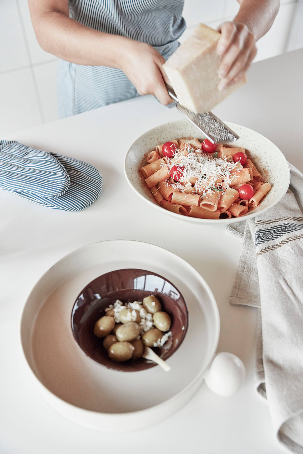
Please tell me how long the grated cheese pile at (202, 171) is. (Unit: m) A rough figure will do.
Answer: About 0.11 m
What's the dark brown bowl at (127, 293)'s width in m? A rough figure will do.
Answer: About 0.14 m
What's the biggest dimension of the white speckled bowl at (246, 140) in m? A rough figure will do.
Answer: About 0.27 m
What would the pasta in bowl at (206, 173) measure tip to tip in m? A rough figure will do.
Answer: About 0.26 m
Tell me which of the dark brown bowl at (127, 293) and the pasta in bowl at (206, 173) is more distant from the lens.
Answer: The pasta in bowl
At what distance from the camera does the block of parmesan cheese at (198, 71) appear in m? A rough figure will do.
Answer: About 0.68 m
